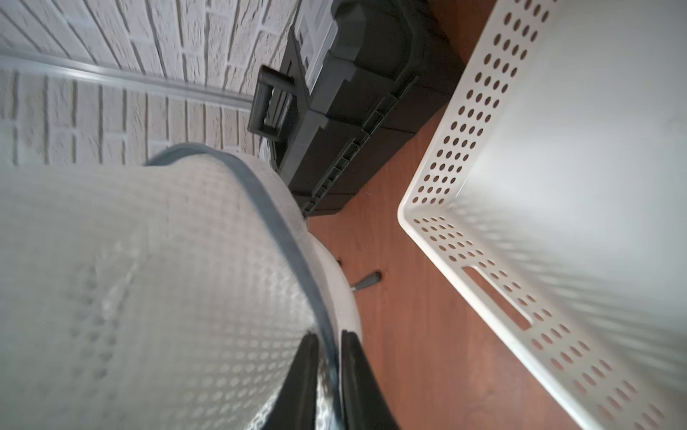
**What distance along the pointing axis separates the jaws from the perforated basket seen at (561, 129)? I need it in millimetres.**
170 mm

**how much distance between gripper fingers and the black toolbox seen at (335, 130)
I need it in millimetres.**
274 mm

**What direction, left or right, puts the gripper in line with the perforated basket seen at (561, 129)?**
right

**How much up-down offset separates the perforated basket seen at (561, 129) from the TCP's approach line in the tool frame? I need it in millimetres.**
up 52 mm

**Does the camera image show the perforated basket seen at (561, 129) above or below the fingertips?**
above

